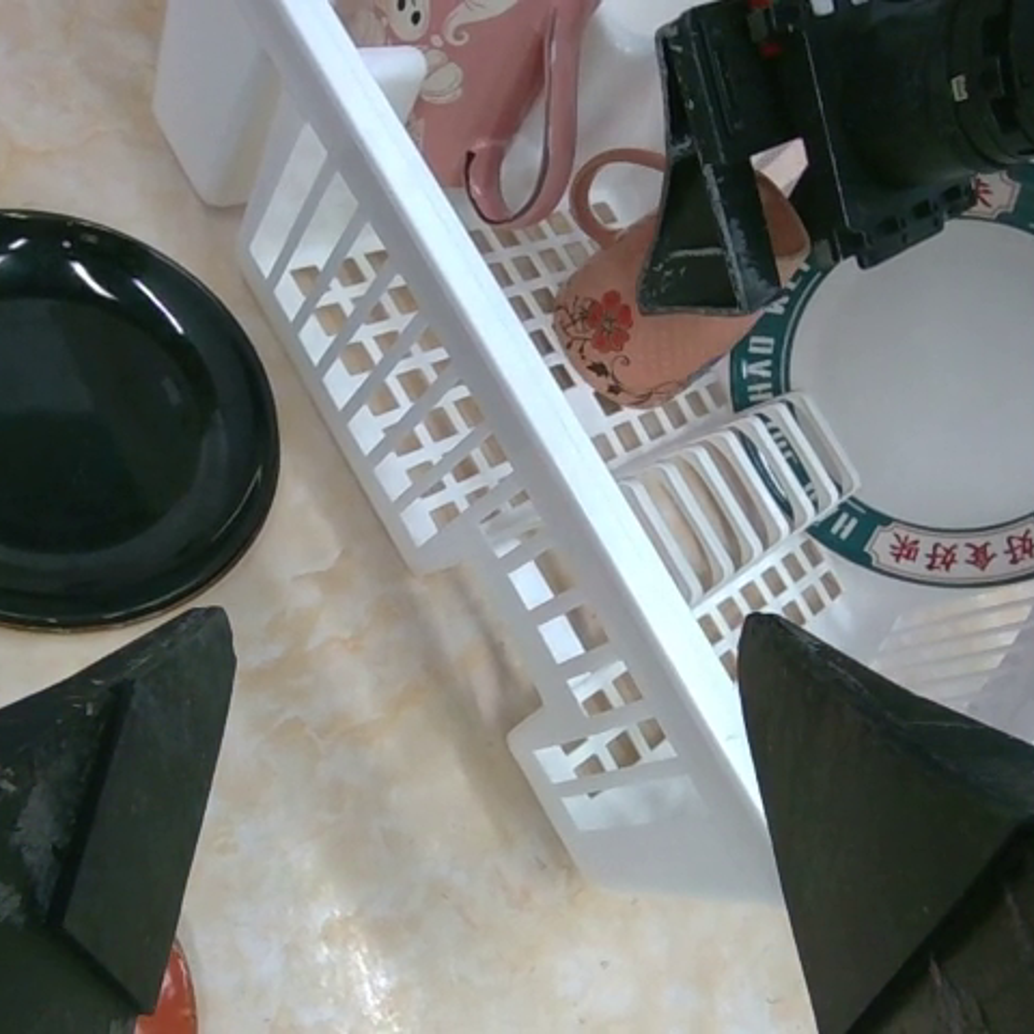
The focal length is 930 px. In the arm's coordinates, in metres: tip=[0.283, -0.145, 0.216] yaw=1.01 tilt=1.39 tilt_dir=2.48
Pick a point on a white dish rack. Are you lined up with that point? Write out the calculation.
White dish rack: pixel (593, 505)
Going straight down, the gripper lands at: (183, 829)
Gap right in the image ≈ 0.063 m
Gap up in the image ≈ 0.067 m
Image right, in the arm's axes = (cos(yaw), sin(yaw)) = (cos(1.01), sin(1.01)) = (0.532, 0.847)
Image up, in the arm's axes = (-sin(yaw), cos(yaw)) = (-0.847, 0.532)
Move = gap right × image right + gap up × image up = 0.063 × (0.532, 0.847) + 0.067 × (-0.847, 0.532) = (-0.023, 0.089) m
Goal = tip + move = (0.283, -0.145) + (-0.023, 0.089) = (0.260, -0.056) m
Distance to move = √((-0.023)² + 0.089²) = 0.092 m
Lined up (within 0.02 m)? 0.092 ≥ 0.02, so no
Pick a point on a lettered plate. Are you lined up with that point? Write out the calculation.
Lettered plate: pixel (991, 356)
Going straight down, the gripper lands at: (183, 829)
Gap right in the image ≈ 0.298 m
Gap up in the image ≈ 0.212 m
Image right, in the arm's axes = (cos(yaw), sin(yaw)) = (cos(1.01), sin(1.01)) = (0.532, 0.847)
Image up, in the arm's axes = (-sin(yaw), cos(yaw)) = (-0.847, 0.532)
Move = gap right × image right + gap up × image up = 0.298 × (0.532, 0.847) + 0.212 × (-0.847, 0.532) = (-0.021, 0.365) m
Goal = tip + move = (0.283, -0.145) + (-0.021, 0.365) = (0.262, 0.220) m
Distance to move = √((-0.021)² + 0.365²) = 0.366 m
Lined up (within 0.02 m)? 0.366 ≥ 0.02, so no
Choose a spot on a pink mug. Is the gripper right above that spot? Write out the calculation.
Pink mug: pixel (636, 354)
Going straight down, the gripper lands at: (183, 829)
Gap right in the image ≈ 0.161 m
Gap up in the image ≈ 0.218 m
Image right, in the arm's axes = (cos(yaw), sin(yaw)) = (cos(1.01), sin(1.01)) = (0.532, 0.847)
Image up, in the arm's axes = (-sin(yaw), cos(yaw)) = (-0.847, 0.532)
Move = gap right × image right + gap up × image up = 0.161 × (0.532, 0.847) + 0.218 × (-0.847, 0.532) = (-0.099, 0.252) m
Goal = tip + move = (0.283, -0.145) + (-0.099, 0.252) = (0.184, 0.107) m
Distance to move = √((-0.099)² + 0.252²) = 0.271 m
Lined up (within 0.02 m)? 0.271 ≥ 0.02, so no
